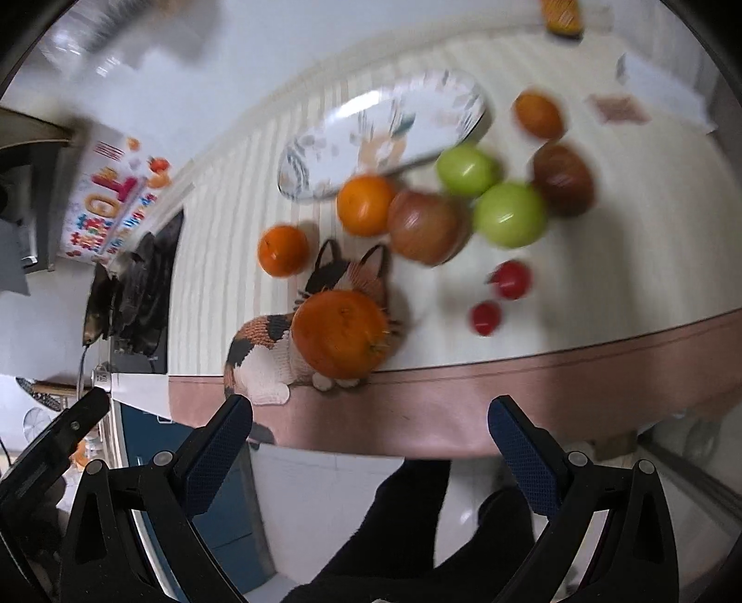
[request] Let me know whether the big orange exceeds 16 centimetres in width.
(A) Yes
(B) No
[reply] (B)
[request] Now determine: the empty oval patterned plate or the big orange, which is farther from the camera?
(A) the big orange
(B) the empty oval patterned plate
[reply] (B)
